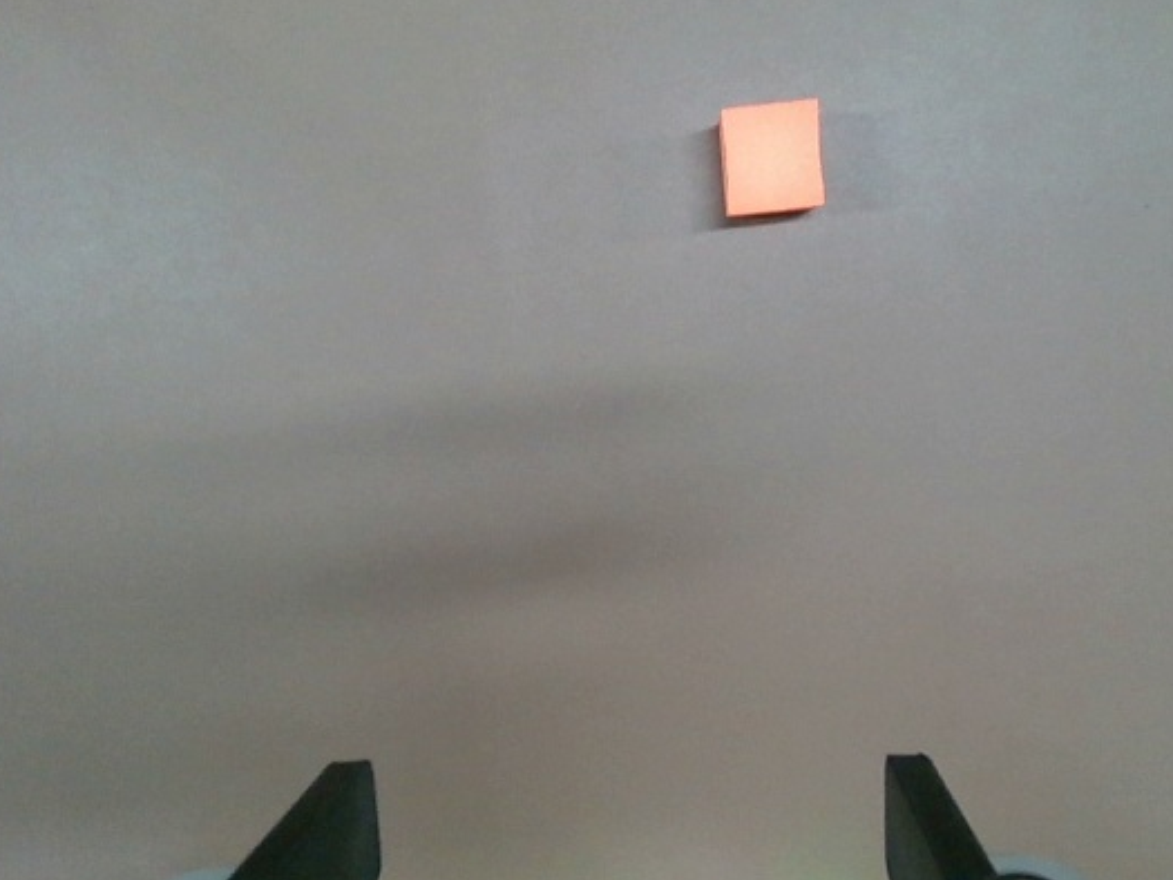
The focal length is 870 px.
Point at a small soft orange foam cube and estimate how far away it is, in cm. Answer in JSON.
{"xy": [769, 144], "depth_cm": 53.4}
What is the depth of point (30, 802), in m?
0.693
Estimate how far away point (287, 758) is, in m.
0.681
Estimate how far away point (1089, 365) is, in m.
0.602
